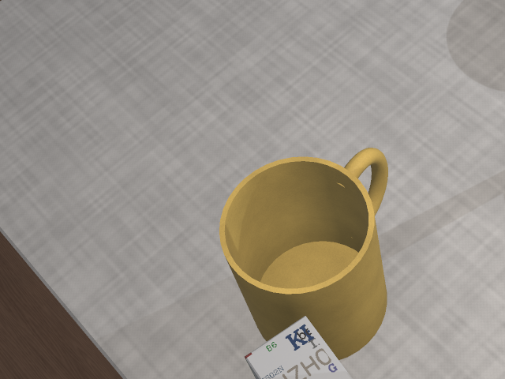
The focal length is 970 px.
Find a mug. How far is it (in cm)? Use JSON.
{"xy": [309, 246], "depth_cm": 61.3}
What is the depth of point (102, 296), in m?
0.627
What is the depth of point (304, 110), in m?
0.673
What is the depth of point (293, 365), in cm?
47.9
